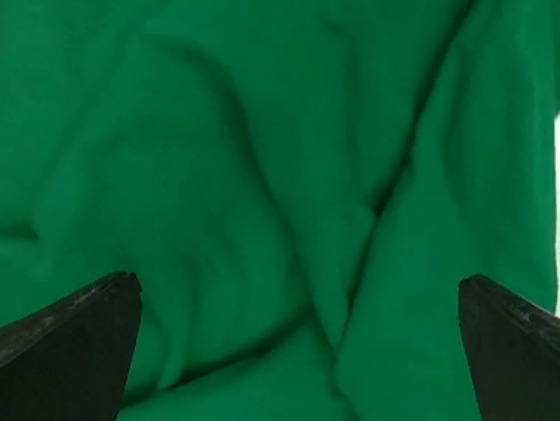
1. Gripper needs to go left or right to reach the green cloth seen at <264, 84>?
left
2. How far must I push the gripper forward so the fingertips line up with the green cloth seen at <264, 84> in centimetres?
10.0
